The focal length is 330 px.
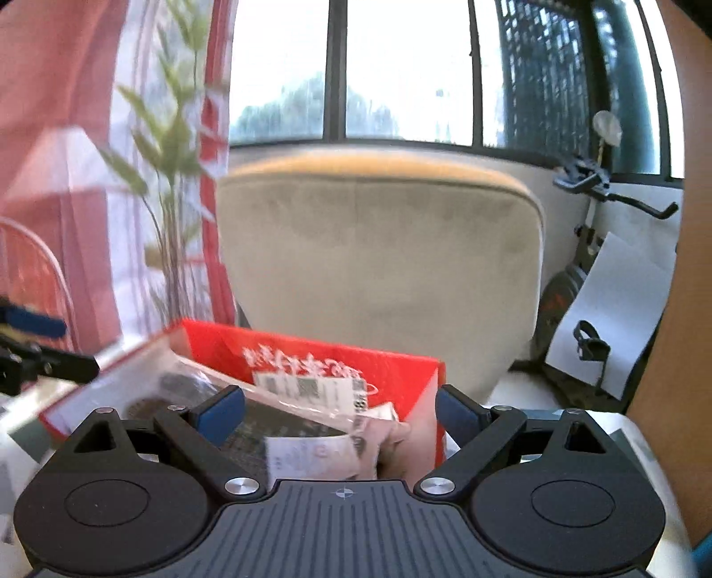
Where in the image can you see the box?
(401, 369)

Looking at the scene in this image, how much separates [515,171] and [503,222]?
1364 mm

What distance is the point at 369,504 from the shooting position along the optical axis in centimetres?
5.2

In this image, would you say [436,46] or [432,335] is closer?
[432,335]

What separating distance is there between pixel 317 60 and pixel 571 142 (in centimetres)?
146.1

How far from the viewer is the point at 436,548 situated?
0.04m

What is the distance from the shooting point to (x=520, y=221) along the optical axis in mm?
296

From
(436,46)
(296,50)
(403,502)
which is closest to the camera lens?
(403,502)

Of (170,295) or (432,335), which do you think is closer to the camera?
(432,335)

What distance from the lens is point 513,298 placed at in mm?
361

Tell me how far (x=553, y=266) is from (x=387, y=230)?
1.49 metres

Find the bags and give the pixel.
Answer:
(303, 427)

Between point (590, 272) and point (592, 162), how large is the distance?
1.775ft

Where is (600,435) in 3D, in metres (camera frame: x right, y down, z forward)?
(0.069, 0.033, 0.064)

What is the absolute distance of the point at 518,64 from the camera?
48.47 inches

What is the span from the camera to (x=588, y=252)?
3.283 ft

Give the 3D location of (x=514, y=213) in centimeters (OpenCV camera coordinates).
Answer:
(17.5, -9.8, 29.1)

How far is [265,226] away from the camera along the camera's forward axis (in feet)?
1.24

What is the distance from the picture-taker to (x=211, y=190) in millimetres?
780
